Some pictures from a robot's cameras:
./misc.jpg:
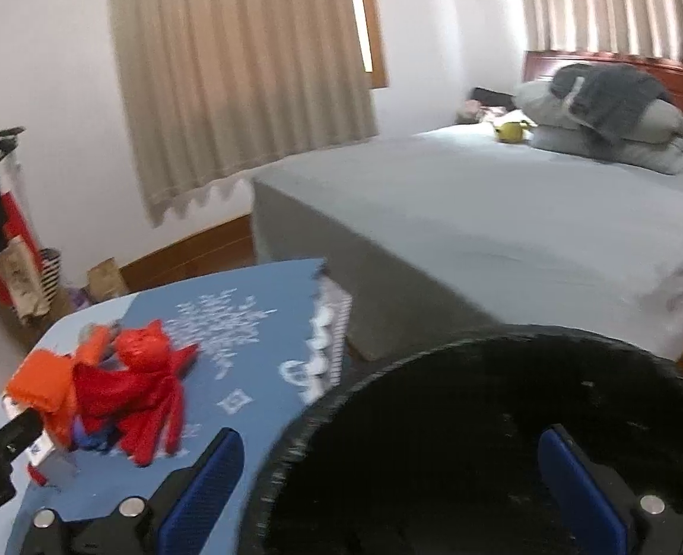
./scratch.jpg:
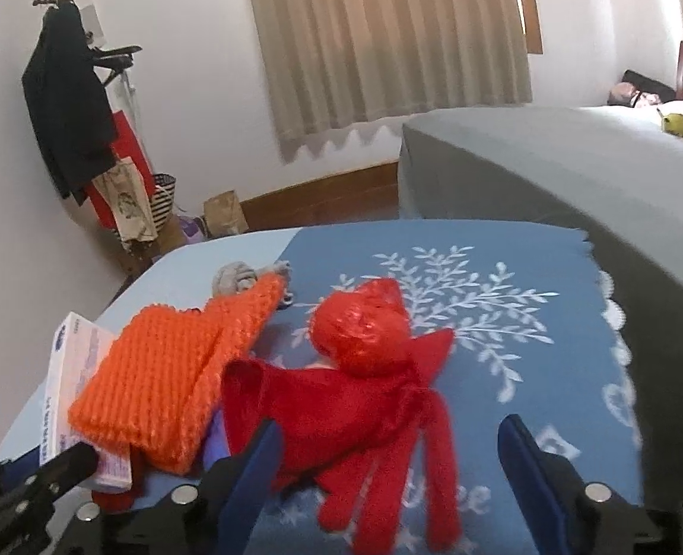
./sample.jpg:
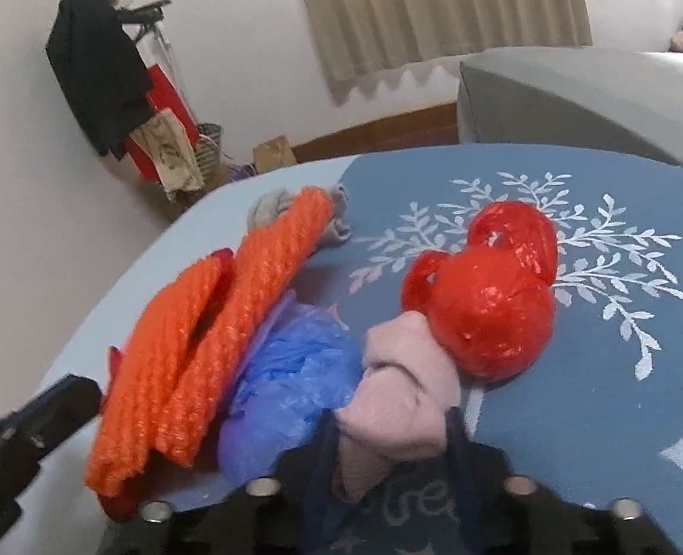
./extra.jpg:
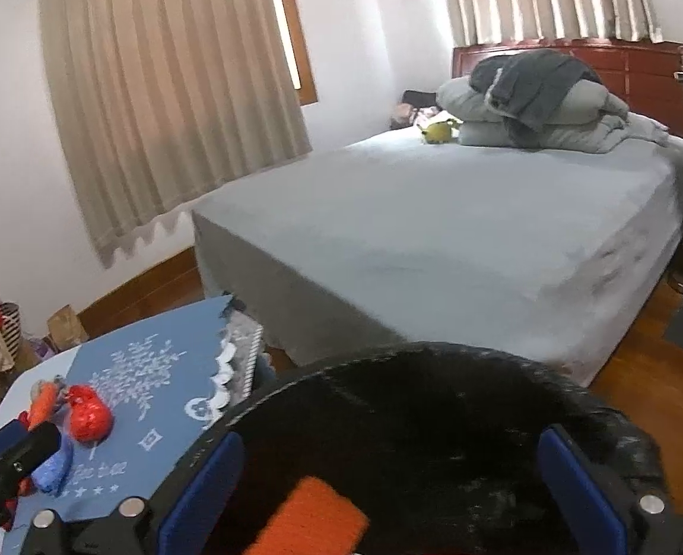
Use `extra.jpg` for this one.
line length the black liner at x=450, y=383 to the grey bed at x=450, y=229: 419mm
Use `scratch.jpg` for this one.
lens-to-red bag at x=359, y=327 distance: 181mm
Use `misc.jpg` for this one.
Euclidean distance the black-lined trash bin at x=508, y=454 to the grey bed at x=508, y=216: 506mm
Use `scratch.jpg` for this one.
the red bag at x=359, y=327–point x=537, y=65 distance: 2579mm
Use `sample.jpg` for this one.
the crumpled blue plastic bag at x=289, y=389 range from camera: 126mm
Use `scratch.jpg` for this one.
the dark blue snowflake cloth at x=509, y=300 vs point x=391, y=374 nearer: point x=391, y=374
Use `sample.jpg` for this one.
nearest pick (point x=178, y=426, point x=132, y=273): point x=178, y=426
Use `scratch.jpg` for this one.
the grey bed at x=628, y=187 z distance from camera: 508mm
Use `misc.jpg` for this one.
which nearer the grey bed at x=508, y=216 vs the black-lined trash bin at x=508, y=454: the black-lined trash bin
